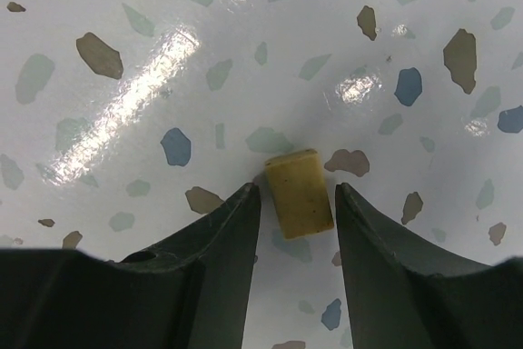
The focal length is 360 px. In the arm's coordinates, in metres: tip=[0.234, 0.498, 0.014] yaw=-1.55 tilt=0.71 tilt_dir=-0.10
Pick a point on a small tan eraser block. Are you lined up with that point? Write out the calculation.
Small tan eraser block: pixel (297, 194)
Going straight down, the gripper lands at: (294, 191)
Offset right in the picture ≈ 0.000 m
Offset up in the picture ≈ 0.001 m
Picture right, in the arm's axes = (cos(yaw), sin(yaw)) = (cos(-1.55), sin(-1.55)) = (0.021, -1.000)
Picture up, in the arm's axes = (-sin(yaw), cos(yaw)) = (1.000, 0.021)
Move = offset right * picture right + offset up * picture up = 0.000 * (0.021, -1.000) + 0.001 * (1.000, 0.021) = (0.001, 0.000) m
Goal = tip + move = (0.234, 0.498) + (0.001, 0.000) = (0.235, 0.498) m
Length of the move = sqrt(0.001^2 + 0.000^2) = 0.001 m
Lined up (within 0.02 m)? 0.001 < 0.02, so yes
